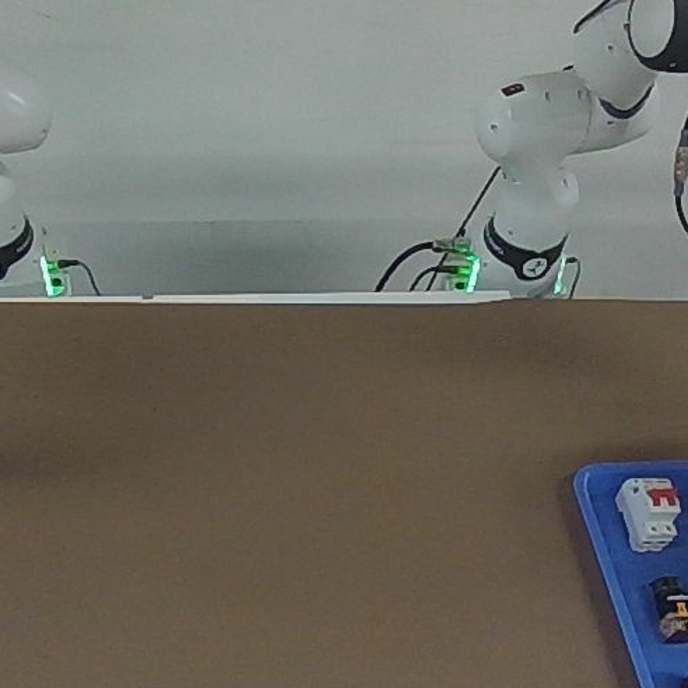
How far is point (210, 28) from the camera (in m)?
1.547
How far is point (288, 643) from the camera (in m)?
0.938
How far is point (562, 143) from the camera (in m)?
1.128
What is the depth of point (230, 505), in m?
1.044
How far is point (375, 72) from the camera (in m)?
1.622
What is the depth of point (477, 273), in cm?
136.6
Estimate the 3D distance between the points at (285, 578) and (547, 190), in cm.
66.8
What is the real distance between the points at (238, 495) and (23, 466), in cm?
27.3
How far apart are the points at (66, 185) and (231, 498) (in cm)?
105.4
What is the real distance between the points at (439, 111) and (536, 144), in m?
0.642
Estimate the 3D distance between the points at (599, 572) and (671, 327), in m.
0.451
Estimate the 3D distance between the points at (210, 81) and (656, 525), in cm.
116.6
